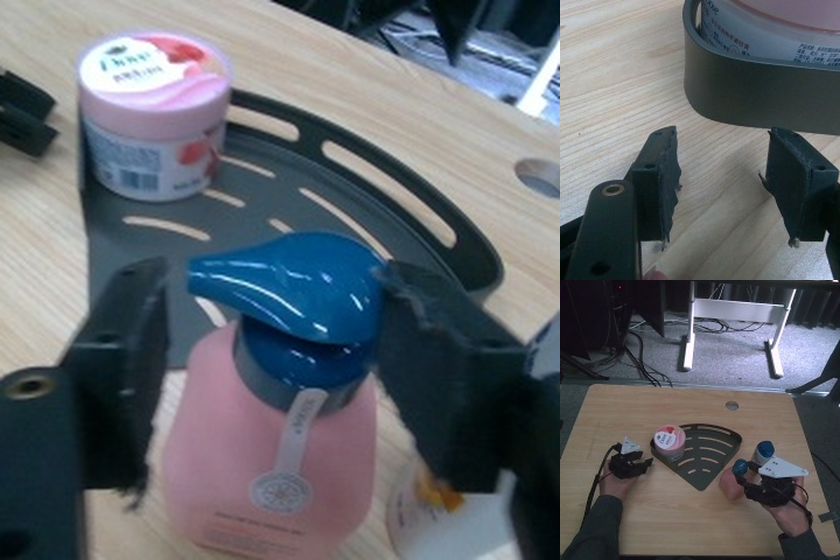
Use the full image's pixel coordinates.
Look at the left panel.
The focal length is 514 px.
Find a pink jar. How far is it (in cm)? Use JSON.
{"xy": [154, 111], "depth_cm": 28.4}
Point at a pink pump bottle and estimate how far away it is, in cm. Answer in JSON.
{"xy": [267, 464], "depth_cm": 13.9}
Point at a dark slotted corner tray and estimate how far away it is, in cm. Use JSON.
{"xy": [337, 196], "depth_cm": 35.8}
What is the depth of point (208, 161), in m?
0.330
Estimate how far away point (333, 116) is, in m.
0.426
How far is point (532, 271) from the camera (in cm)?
33.0
